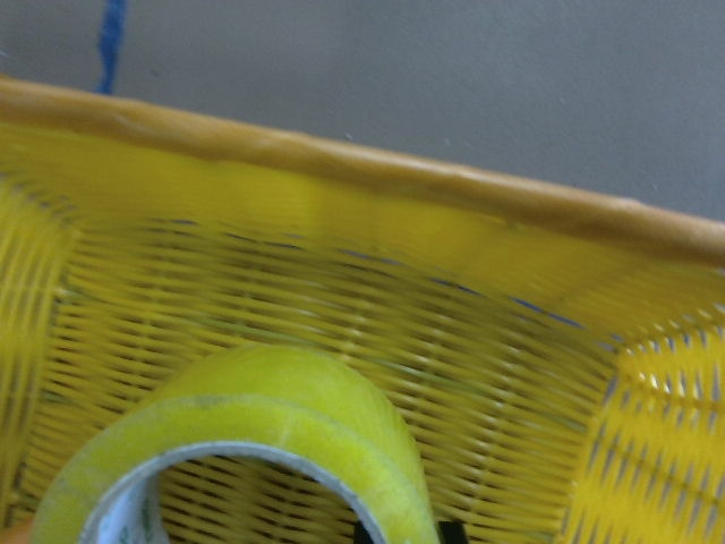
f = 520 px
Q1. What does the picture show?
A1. It shows a roll of yellowish tape inside a yellow woven basket on a grey surface.

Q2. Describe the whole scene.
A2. A yellow woven basket with an orange-brown rim sits on a plain grey surface. Inside it is a large roll of yellowish tape with a pale inner core. A blue mark is visible on the grey surface beyond the rim.

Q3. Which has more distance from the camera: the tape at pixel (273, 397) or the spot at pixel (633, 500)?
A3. spot at pixel (633, 500)

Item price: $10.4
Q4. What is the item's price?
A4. The item's price is $10.4.

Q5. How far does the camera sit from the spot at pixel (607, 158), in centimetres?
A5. 19.8

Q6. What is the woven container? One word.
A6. Basket

